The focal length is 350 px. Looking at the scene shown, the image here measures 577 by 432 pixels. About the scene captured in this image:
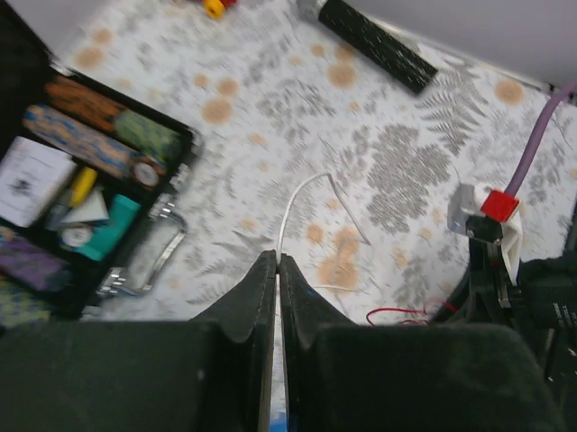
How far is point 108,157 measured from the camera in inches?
15.64

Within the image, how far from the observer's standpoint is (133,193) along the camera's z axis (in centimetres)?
40.5

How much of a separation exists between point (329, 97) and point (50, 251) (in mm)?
389

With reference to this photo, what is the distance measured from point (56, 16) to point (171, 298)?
1.372 ft

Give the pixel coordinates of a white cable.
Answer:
(288,205)

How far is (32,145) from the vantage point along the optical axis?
415 millimetres

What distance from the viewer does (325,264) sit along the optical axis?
0.41 meters

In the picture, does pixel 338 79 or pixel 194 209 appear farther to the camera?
pixel 338 79

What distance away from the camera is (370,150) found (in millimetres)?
460

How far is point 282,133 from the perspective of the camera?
464mm

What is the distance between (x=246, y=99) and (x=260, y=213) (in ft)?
0.54

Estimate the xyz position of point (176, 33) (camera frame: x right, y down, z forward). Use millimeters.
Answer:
(-153, -270, 509)

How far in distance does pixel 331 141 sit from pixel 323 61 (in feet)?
0.42

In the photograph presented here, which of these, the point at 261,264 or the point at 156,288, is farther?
the point at 156,288

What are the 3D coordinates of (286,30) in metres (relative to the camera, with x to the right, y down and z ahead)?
(0.007, -0.279, 0.517)

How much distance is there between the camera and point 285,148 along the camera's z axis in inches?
17.99

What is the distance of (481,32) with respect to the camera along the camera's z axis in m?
0.51

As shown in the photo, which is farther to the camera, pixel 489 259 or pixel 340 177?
pixel 340 177
